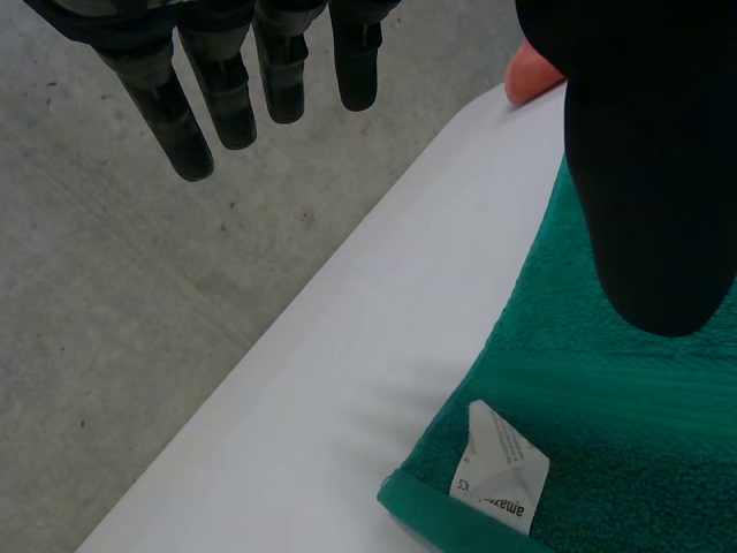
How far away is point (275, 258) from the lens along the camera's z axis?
71.0cm

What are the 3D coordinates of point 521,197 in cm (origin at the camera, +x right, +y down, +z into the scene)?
(13.9, -7.6, 41.3)

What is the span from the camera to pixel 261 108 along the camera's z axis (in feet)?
2.332

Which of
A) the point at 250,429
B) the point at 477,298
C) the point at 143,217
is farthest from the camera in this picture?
the point at 143,217

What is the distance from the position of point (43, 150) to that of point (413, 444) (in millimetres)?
587

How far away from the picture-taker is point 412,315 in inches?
15.17

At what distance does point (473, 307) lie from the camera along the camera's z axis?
1.081ft

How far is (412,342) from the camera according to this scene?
352 mm

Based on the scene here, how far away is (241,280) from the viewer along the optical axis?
67.9 centimetres

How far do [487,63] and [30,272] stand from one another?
0.938m

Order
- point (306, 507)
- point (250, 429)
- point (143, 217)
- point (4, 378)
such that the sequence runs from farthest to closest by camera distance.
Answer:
1. point (143, 217)
2. point (4, 378)
3. point (250, 429)
4. point (306, 507)

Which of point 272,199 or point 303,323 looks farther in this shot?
point 272,199

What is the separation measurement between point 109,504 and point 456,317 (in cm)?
52.6

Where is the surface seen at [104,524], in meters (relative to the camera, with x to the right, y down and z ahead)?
(-0.324, 0.299, 0.547)

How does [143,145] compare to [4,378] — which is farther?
[143,145]

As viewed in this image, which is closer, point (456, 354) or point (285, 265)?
point (456, 354)

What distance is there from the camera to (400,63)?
868 millimetres

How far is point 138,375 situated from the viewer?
599mm

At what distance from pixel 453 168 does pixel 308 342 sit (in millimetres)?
320

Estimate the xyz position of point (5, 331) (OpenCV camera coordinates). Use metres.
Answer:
(-0.430, 0.060, 0.529)

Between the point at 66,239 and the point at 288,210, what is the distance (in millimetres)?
306

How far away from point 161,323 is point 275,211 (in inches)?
9.35

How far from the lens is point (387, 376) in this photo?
1.120 feet
